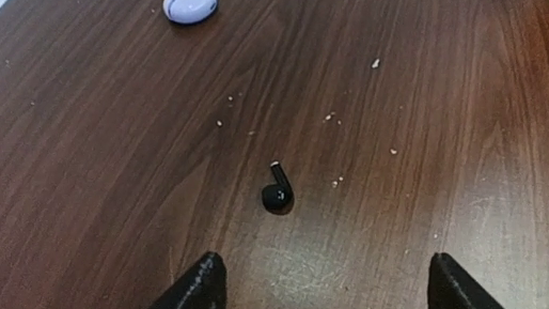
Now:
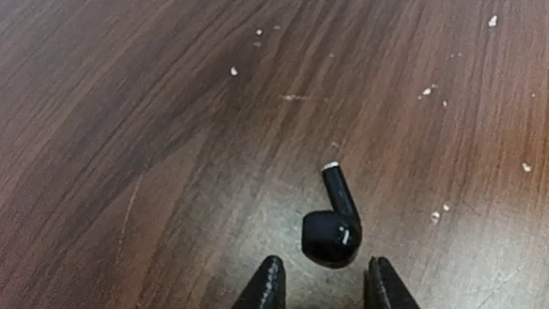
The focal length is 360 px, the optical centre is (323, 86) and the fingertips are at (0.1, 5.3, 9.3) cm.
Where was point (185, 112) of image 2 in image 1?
[196, 149]
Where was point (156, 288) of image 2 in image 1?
[194, 239]
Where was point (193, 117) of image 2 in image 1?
[201, 150]
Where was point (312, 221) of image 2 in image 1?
[266, 190]
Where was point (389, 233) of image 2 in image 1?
[309, 194]
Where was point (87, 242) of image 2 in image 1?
[153, 224]
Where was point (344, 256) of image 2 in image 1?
[282, 206]
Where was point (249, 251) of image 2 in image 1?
[238, 212]
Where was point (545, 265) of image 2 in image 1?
[408, 206]
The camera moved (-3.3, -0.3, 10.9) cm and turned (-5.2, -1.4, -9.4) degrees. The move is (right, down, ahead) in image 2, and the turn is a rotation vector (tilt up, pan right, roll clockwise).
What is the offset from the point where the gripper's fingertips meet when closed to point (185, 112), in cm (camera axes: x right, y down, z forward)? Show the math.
Same point in image 1: (196, 149)
Lens distortion: too large to triangulate
Depth by eye ~ 12.5 cm
Right of the camera ~ -5.0 cm
Down from the camera ~ 1.0 cm
From the fingertips = (right, down, depth) - fingertips = (-5.0, 1.0, 12.5) - (0.1, 5.3, 9.3) = (-5.1, -4.3, 3.2) cm
Would the fingertips close on that exact spot? no
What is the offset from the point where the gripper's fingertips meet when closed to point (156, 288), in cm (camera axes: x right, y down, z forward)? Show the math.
Same point in image 1: (194, 239)
Lens distortion: too large to triangulate
Depth by eye ~ 9.0 cm
Right of the camera ~ -5.1 cm
Down from the camera ~ 6.1 cm
From the fingertips = (right, down, depth) - fingertips = (-5.1, 6.1, 9.0) - (0.1, 5.3, 9.3) = (-5.2, 0.8, -0.3) cm
Would the fingertips close on that exact spot? no
